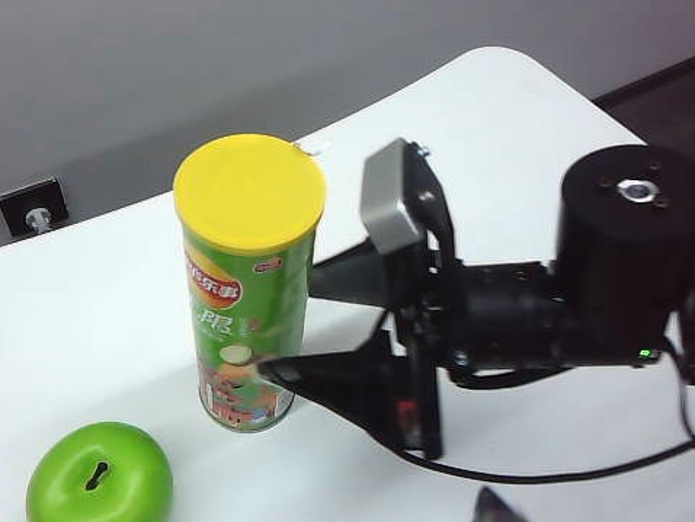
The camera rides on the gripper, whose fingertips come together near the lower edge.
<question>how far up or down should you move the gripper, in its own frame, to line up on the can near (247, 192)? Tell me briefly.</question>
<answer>It's 4.6 cm down in the gripper's frame.</answer>
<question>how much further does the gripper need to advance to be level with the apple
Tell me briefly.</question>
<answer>18.0 cm or so.</answer>
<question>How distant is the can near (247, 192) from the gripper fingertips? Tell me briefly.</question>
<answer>Around 21.6 cm, I'd say.</answer>
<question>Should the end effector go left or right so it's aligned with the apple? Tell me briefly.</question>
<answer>Left for the apple.</answer>
